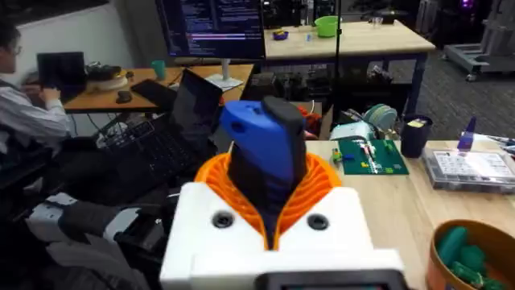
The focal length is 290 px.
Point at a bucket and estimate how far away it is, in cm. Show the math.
Location: (326, 23)
Opposite edges: (316, 26), (336, 26)
Apparent span = 336 − 316 = 20 px
Real span ≈ 16.3 cm
Depth = focal length × real span / apparent span = 290 × 16.3 / 20 = 236.3 cm
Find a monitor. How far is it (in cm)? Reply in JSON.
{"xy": [212, 27], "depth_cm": 147.6}
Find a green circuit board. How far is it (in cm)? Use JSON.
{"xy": [387, 164], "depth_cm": 78.7}
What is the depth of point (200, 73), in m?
1.854
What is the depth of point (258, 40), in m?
1.416
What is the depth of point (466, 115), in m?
2.747
